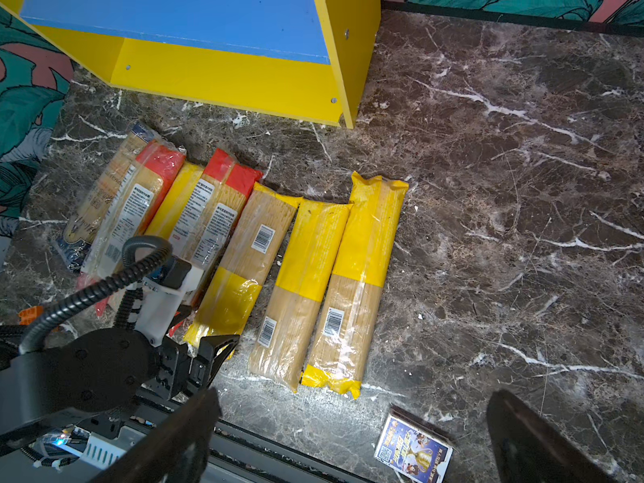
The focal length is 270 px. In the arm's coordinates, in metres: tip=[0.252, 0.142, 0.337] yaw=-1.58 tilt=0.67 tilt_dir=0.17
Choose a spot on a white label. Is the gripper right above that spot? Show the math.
White label: at (224, 215)
Spot straight below the gripper: (380, 327)
Error right in the image ≈ -0.249 m
Error up in the image ≈ 0.162 m
Image right, in the arm's axes = (cos(yaw), sin(yaw)) = (cos(-1.58), sin(-1.58)) = (-0.009, -1.000)
Image up, in the arm's axes = (-sin(yaw), cos(yaw)) = (1.000, -0.009)
Move = error right × image right + error up × image up = -0.249 × (-0.009, -1.000) + 0.162 × (1.000, -0.009) = (0.164, 0.248) m
Goal = tip + move = (0.252, 0.142) + (0.164, 0.248) = (0.416, 0.390) m
Distance to move = √(0.164² + 0.248²) = 0.297 m
Lined up (within 0.02 m)? 0.297 ≥ 0.02, so no
